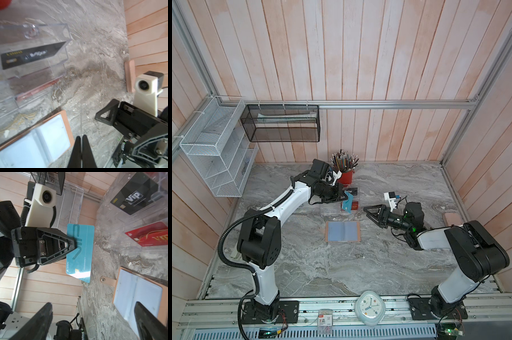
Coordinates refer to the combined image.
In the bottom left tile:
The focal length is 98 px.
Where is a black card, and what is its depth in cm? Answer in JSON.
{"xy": [135, 195], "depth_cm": 16.2}
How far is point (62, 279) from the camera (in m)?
0.745
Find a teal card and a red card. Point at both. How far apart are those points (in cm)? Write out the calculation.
Teal card: pixel (80, 250), depth ≈ 15.5 cm
Red card: pixel (153, 235), depth ≈ 16.6 cm
Offset across the image ≈ 12.5 cm
Depth offset = 16.6 - 15.5 = 1.1 cm
Straight-line distance = √(offset across the image² + depth offset²) = √(12.5² + 1.1²) = 12.5 cm
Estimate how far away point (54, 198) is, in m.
0.193
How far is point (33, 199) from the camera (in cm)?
17.4
